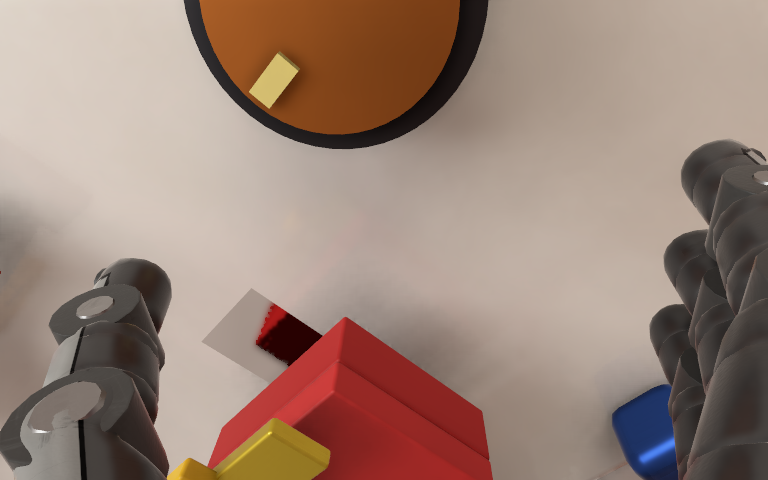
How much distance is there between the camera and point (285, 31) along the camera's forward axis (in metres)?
0.194

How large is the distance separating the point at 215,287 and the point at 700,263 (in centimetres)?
30.1

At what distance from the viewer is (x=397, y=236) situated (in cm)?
32.1

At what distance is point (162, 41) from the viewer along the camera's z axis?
0.266 meters

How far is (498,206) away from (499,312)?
82mm

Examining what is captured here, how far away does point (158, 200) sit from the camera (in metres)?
0.315

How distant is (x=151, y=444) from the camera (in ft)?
0.305

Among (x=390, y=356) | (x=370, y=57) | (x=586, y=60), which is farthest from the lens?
(x=390, y=356)

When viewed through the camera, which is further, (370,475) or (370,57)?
(370,475)

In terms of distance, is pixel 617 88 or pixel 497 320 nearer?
pixel 617 88

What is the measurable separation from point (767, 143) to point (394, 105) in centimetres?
22.2

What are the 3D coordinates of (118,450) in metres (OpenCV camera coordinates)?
(-0.042, 0.033, 0.079)

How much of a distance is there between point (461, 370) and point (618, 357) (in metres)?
0.113

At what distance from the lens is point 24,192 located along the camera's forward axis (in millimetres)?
316

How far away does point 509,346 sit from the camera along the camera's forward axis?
1.195ft

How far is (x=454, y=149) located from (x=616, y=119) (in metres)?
0.089

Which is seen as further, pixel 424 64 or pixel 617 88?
pixel 617 88

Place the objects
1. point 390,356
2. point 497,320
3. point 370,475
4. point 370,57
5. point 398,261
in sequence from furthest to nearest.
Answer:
point 497,320 > point 398,261 > point 390,356 > point 370,475 > point 370,57

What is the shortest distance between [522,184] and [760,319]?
0.799 ft

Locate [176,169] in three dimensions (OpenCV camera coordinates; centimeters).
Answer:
(-12.5, -4.3, 30.4)

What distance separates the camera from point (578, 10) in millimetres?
251

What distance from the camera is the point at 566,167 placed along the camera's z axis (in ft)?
0.961

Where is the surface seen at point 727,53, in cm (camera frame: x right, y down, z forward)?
(17.6, -9.5, 25.8)
